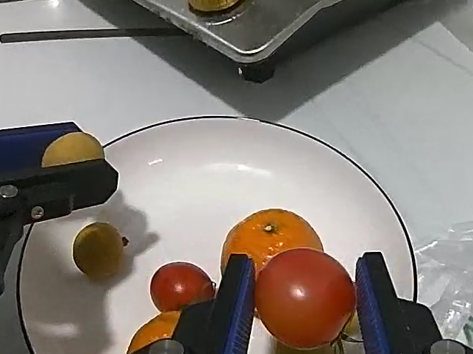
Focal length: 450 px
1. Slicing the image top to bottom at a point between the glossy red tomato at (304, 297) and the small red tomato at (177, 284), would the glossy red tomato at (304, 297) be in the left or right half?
right
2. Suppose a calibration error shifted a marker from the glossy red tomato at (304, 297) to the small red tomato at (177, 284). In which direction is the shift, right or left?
left
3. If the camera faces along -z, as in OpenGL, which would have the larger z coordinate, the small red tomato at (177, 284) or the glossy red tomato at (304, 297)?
the glossy red tomato
